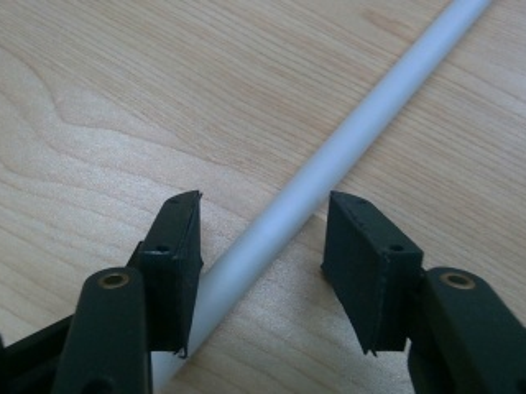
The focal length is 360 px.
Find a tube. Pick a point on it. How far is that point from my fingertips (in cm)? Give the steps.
Where the fingertips would meet: pixel (262, 217), depth ≈ 11.2 cm
Tube: pixel (346, 140), depth ≈ 11.9 cm
Ahead = object depth - fingertip depth = 11.9 - 11.2 = 0.7 cm
Right of the fingertips ≈ 2.8 cm
Down from the fingertips ≈ -2.5 cm
Distance = √(ahead² + right² + down²) = √(0.7² + 2.8² + (-2.5)²) = 3.8 cm
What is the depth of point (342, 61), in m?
0.139
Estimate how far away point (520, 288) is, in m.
0.109
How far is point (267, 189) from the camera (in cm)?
11.9
